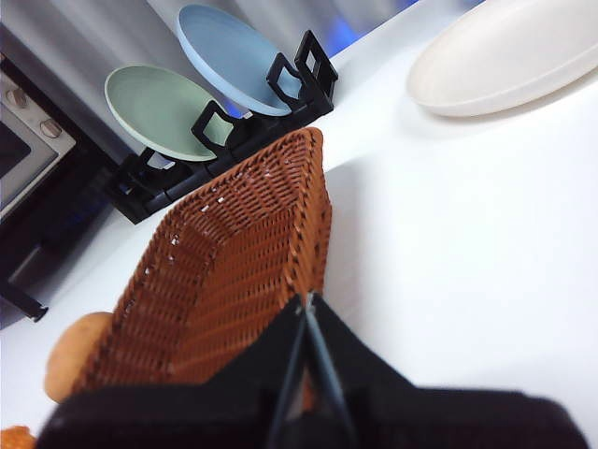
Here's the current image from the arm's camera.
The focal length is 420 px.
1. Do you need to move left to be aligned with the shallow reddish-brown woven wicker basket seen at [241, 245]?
yep
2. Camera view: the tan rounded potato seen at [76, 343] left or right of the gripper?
left
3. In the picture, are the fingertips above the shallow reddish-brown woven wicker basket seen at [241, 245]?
nope
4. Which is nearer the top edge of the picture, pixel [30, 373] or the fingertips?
the fingertips
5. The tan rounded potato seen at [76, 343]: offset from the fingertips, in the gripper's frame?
0.180 m to the left, 0.135 m down, 0.169 m forward
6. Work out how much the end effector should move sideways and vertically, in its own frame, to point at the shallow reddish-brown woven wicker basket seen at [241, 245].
0.063 m to the left, 0.096 m down
